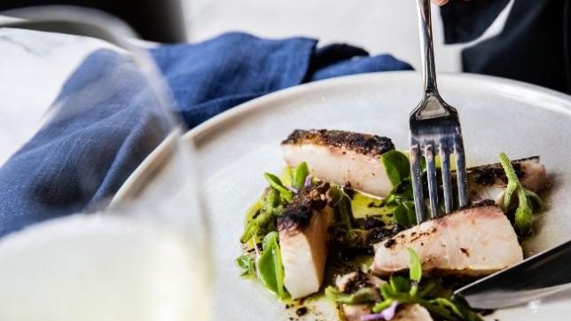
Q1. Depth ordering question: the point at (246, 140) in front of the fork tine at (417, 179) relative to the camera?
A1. Nope.

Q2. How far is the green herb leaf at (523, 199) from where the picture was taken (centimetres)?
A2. ~51.5 centimetres.

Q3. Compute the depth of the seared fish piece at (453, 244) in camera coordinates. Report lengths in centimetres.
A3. ~49.2 centimetres.

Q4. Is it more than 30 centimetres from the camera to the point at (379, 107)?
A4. Yep.

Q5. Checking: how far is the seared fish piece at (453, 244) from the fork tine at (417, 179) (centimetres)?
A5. ~4.3 centimetres.

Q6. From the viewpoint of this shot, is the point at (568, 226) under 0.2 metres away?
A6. Nope.

